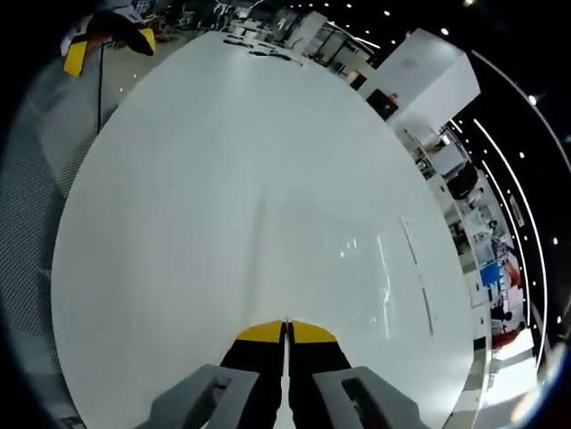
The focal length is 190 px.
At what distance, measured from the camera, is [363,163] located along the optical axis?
0.418 meters

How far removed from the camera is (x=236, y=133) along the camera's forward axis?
0.850ft

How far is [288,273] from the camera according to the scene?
7.35 inches

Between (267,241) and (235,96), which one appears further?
(235,96)

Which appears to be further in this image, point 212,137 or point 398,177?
point 398,177

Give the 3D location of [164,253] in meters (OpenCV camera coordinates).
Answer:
(-0.105, 0.032, 0.139)

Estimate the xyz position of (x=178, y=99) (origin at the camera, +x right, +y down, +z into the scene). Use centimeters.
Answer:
(-18.0, -20.2, 24.5)

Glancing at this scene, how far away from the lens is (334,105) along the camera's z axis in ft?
1.908

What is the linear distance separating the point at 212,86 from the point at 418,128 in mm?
2719

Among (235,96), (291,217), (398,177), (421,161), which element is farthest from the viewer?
(421,161)

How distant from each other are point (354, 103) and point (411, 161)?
16.38 inches

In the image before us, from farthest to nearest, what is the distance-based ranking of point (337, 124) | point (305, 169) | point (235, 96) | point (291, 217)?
point (337, 124), point (235, 96), point (305, 169), point (291, 217)

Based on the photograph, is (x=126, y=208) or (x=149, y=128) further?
(x=149, y=128)

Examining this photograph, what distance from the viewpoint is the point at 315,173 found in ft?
0.968

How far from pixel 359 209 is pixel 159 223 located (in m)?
0.290

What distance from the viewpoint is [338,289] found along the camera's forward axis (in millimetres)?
205

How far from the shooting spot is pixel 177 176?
0.593 ft

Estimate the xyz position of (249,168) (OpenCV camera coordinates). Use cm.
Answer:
(-4.5, -5.8, 23.5)

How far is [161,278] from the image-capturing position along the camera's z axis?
12.7 cm

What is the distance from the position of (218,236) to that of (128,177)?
124 millimetres

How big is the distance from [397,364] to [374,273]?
0.159m

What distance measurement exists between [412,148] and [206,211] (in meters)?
3.186

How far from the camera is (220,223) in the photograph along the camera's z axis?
180 mm
